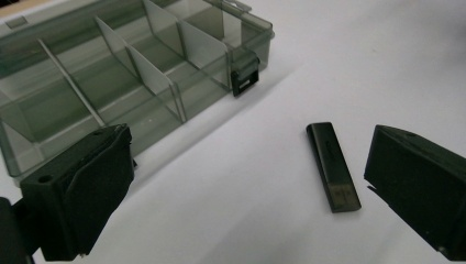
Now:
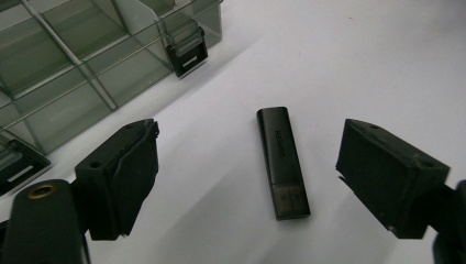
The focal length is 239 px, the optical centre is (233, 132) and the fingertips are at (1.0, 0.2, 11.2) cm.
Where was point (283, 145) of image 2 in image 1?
[332, 152]
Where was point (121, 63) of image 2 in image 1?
[197, 85]
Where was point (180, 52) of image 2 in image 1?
[241, 77]
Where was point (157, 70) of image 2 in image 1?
[216, 91]
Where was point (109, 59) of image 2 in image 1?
[191, 82]
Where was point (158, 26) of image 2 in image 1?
[228, 56]
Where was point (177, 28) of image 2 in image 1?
[241, 57]
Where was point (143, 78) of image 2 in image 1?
[204, 97]
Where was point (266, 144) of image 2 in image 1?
[318, 152]
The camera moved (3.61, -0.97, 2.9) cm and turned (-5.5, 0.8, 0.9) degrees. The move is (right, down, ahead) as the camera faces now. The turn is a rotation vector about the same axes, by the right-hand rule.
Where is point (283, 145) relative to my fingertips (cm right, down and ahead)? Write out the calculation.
Same point in image 1: (332, 152)
Lens distortion: small
Corrected for the turn = (332, 152) rotated by (5.5, -0.8, -0.9) degrees = (328, 127)
Disparity in x = 328 - 283 = 45 px
Pixels from centre = 328 - 233 = 95 px
Depth = (focal length * move right - pixels from centre * move ahead) / disparity = (239 * 3.61 - 95 * 2.9) / 45 = (862.79 - 275.5) / 45 = 587.29 / 45 = 13.1 cm
Right of the camera = (x - centre x) * depth / focal length = (283 - 233) * 13.1 / 239 = 2.7 cm
Down from the camera = (y - centre y) * depth / focal length = (145 - 132) * 13.1 / 239 = 0.7 cm
Offset = (right, down, depth) - fingertips = (2.7, 0.7, 13.1) - (1.0, 0.2, 11.2) = (1.7, 0.5, 1.9) cm
Between the fingers? no
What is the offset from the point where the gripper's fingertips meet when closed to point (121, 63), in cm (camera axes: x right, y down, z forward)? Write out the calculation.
Same point in image 1: (197, 85)
Lens distortion: small
Corrected for the turn = (197, 85) rotated by (5.5, -0.8, -0.9) degrees = (192, 61)
Disparity in x = 192 - 121 = 71 px
Pixels from centre = 192 - 233 = -41 px
Depth = (focal length * move right - pixels from centre * move ahead) / disparity = (239 * 3.61 - (-41) * 2.9) / 71 = (862.79 - (-118.9)) / 71 = 981.69 / 71 = 13.8 cm
Right of the camera = (x - centre x) * depth / focal length = (121 - 233) * 13.8 / 239 = -6.5 cm
Down from the camera = (y - centre y) * depth / focal length = (63 - 132) * 13.8 / 239 = -4.0 cm
Offset = (right, down, depth) - fingertips = (-6.5, -4.0, 13.8) - (1.0, 0.2, 11.2) = (-7.5, -4.2, 2.6) cm
Between the fingers? no
